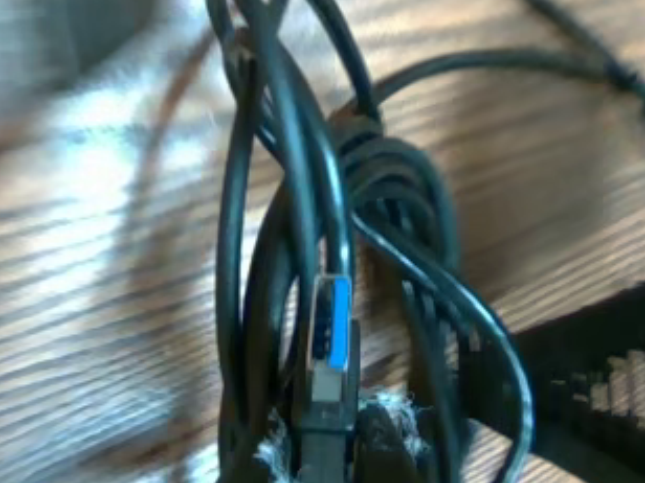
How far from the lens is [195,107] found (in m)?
0.163

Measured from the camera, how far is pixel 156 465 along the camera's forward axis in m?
0.171

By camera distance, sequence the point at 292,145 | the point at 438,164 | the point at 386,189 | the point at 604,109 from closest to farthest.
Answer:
the point at 292,145 → the point at 386,189 → the point at 438,164 → the point at 604,109

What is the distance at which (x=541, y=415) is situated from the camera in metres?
0.165

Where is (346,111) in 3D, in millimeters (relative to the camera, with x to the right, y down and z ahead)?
(6, -34, 176)

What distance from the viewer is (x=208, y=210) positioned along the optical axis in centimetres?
16.8

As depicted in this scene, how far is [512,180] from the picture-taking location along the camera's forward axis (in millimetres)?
206

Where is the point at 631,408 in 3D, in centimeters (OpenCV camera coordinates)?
(7.0, 3.8, 15.6)

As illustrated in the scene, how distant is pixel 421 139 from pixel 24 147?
0.103m

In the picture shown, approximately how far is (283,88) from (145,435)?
9.9 centimetres

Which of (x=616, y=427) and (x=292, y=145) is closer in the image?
(x=292, y=145)

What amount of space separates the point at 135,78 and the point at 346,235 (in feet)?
0.251

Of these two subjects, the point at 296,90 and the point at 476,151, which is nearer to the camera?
the point at 296,90

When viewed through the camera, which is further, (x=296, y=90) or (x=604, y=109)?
(x=604, y=109)

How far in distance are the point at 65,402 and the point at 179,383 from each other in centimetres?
2.6

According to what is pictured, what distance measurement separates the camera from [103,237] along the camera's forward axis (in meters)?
0.158

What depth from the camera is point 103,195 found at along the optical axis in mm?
157

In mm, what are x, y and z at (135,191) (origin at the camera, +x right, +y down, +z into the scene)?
(-44, -12, 160)

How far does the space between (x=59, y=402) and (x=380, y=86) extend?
0.112 meters

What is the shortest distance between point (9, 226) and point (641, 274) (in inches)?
7.83

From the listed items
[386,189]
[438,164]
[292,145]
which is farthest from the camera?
[438,164]

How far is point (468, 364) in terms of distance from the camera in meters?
0.174

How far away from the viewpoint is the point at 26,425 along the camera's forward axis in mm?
157
